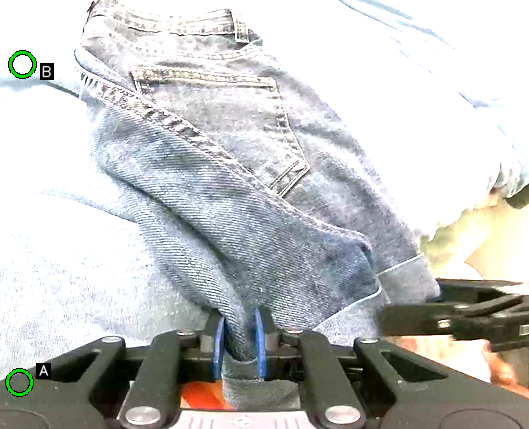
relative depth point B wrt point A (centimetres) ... 15.6
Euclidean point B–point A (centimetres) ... 27.3
